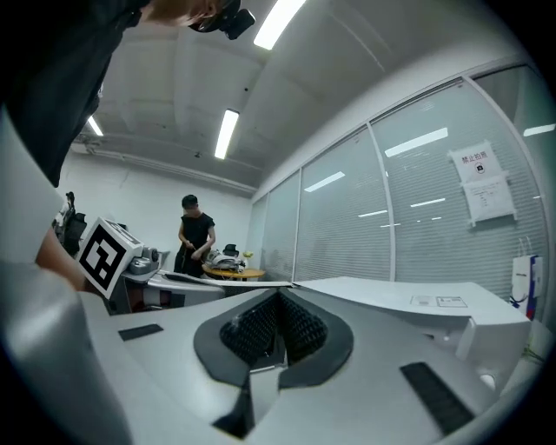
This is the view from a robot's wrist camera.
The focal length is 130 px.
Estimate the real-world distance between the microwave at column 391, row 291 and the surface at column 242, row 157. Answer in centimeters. ~386 cm
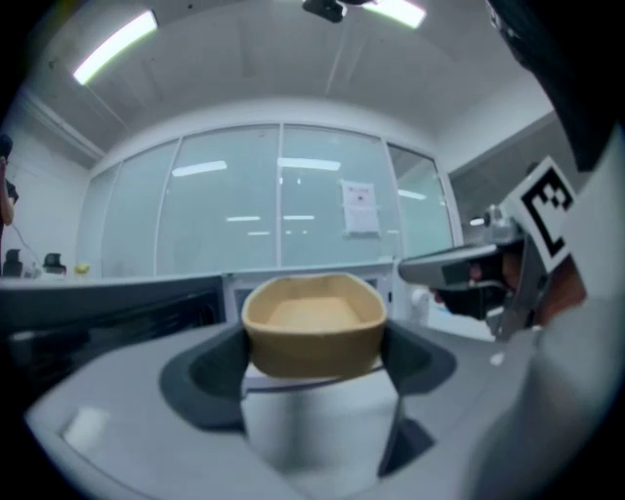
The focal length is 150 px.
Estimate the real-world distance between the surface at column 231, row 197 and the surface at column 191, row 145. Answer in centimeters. ~80 cm
